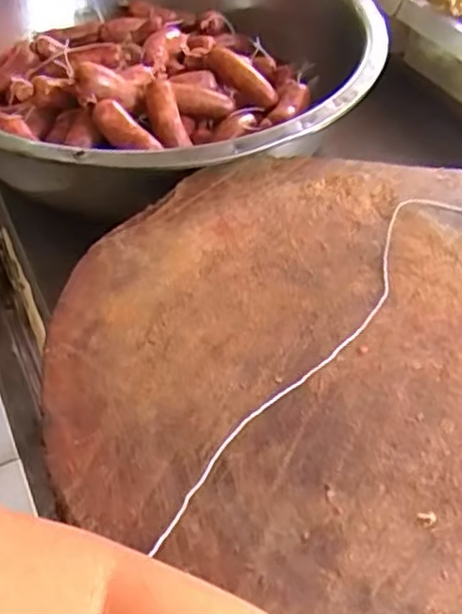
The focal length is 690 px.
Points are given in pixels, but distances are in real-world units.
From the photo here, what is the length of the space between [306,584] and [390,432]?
97mm

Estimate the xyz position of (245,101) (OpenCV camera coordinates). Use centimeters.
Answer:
(1.4, -19.9, 66.0)

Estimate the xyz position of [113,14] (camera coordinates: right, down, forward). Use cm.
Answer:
(-13.8, -34.6, 79.3)

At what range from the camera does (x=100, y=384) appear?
39.8 cm

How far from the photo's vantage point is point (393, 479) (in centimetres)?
36.6

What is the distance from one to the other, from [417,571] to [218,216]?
0.263m

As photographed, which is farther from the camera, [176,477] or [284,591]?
[176,477]

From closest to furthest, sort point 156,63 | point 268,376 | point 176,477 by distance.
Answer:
point 176,477
point 268,376
point 156,63

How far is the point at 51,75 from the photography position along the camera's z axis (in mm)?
583

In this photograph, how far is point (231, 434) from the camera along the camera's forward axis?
38.1 cm

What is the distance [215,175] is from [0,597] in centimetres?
35.9

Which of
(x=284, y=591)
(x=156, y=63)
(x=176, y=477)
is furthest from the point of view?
(x=156, y=63)

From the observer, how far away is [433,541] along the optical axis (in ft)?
1.136

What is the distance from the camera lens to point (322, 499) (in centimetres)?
35.7

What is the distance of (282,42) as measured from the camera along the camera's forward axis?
0.773 metres

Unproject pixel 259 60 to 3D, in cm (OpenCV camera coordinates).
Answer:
(2.9, -25.3, 69.8)

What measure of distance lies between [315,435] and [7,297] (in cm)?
118.8

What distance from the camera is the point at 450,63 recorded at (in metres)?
0.680

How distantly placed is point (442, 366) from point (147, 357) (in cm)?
17.6

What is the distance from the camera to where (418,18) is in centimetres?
67.7

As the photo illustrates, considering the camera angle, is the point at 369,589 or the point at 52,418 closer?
the point at 369,589

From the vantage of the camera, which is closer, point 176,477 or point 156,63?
point 176,477

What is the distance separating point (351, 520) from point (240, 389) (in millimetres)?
93
